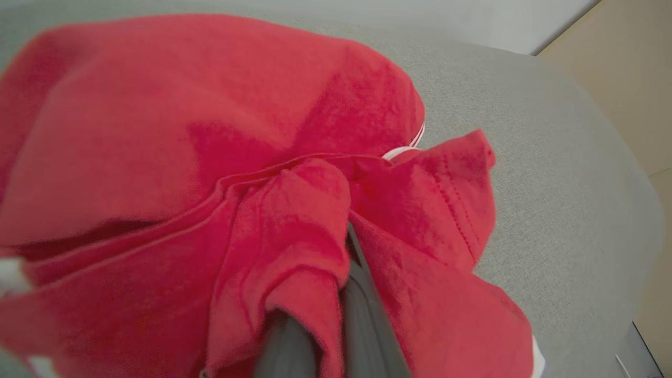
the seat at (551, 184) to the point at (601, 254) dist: 7.8 centimetres
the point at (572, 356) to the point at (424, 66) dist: 27.7 centimetres
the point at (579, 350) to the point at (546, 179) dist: 14.7 centimetres
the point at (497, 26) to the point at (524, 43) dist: 13.3 centimetres
